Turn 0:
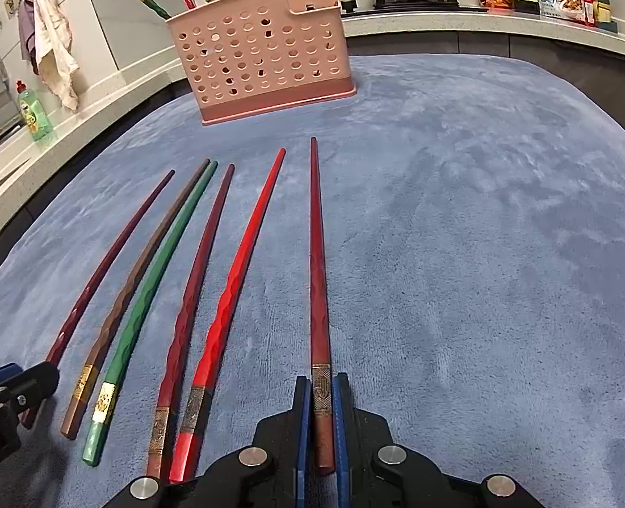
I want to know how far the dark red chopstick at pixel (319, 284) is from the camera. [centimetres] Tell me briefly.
15.7 centimetres from the camera.

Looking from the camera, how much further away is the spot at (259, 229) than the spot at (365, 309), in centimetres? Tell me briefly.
5.6 centimetres.

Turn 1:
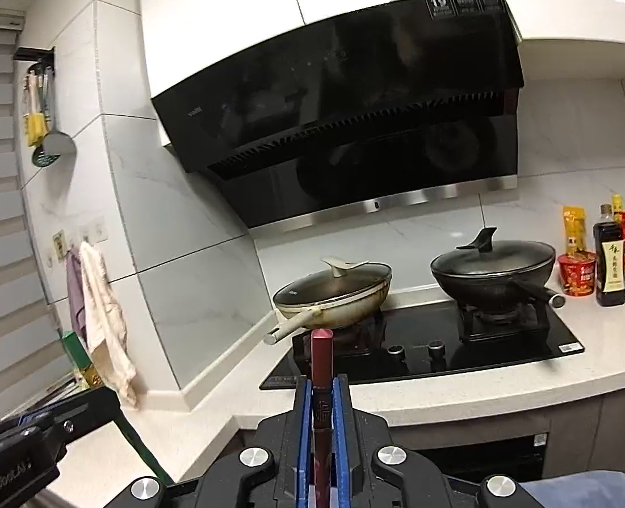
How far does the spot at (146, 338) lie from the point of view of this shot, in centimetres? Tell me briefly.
It's about 76.4 centimetres away.

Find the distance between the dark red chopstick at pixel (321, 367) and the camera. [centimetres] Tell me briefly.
Close to 11.5 centimetres.

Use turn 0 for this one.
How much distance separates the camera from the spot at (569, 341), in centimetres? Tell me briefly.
I'd estimate 10.9 centimetres.

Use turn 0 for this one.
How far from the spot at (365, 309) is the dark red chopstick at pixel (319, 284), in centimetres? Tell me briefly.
Looks like 2.5 centimetres.

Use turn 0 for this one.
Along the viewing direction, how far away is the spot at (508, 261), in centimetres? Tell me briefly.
14.5 centimetres or so.

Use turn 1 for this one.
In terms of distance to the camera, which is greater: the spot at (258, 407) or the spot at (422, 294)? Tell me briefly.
I'd go with the spot at (422, 294).

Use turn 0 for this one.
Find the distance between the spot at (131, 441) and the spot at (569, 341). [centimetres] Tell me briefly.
I get 18.4 centimetres.

